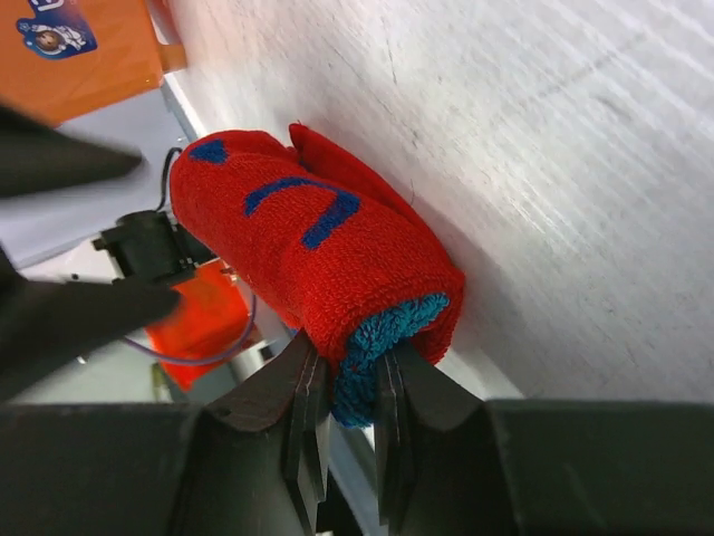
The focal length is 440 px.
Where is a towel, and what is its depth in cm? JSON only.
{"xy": [314, 229], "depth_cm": 12.5}
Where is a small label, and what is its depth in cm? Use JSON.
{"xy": [58, 34], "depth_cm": 31.1}
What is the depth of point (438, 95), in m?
0.10
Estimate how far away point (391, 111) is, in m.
0.13
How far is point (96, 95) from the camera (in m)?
0.37
